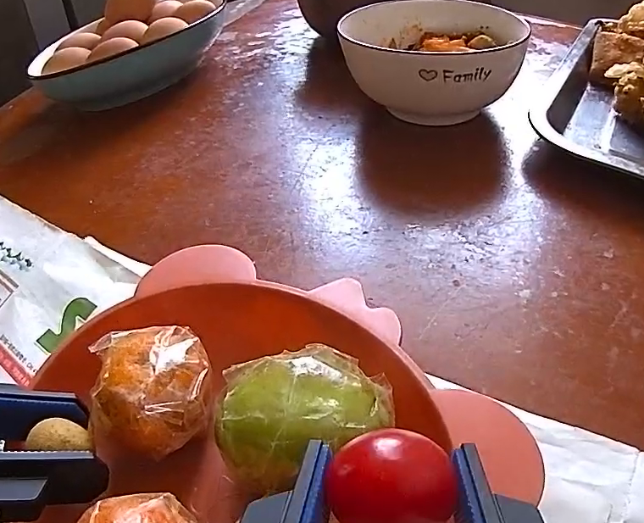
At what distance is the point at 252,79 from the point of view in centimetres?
38.9

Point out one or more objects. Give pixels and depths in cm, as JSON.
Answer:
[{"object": "cherry tomato", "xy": [391, 486], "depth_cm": 9.7}, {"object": "table", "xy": [482, 247], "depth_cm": 22.1}]

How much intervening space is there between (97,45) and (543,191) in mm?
383

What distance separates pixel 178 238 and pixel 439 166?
140 millimetres

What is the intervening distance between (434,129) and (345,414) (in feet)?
0.709

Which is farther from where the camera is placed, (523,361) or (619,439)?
(523,361)

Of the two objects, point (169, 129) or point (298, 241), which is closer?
point (298, 241)

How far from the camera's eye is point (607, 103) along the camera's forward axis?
312mm

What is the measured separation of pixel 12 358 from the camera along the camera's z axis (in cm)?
20.6

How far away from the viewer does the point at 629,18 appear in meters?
0.261

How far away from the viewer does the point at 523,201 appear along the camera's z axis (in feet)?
0.794

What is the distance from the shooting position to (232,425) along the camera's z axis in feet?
0.430

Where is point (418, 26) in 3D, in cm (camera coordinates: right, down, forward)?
(6.2, -16.6, 33.4)

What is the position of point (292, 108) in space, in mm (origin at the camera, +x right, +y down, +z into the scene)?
(-21, -103, 339)

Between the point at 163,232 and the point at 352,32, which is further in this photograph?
the point at 352,32

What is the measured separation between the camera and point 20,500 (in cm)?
11.1

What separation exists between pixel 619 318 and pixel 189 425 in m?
0.166

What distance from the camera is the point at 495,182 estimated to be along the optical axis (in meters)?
0.255
